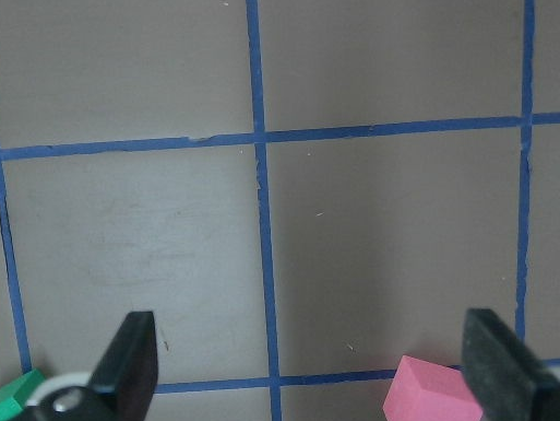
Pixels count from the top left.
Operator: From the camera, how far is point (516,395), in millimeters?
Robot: I'd estimate 113 millimeters.
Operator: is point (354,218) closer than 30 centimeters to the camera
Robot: No
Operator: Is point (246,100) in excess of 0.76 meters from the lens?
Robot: No
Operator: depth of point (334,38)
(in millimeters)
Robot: Its depth is about 437 millimeters.
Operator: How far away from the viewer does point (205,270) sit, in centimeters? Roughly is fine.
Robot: It's about 48 centimeters away.
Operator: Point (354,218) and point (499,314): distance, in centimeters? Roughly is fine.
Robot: It's about 17 centimeters.
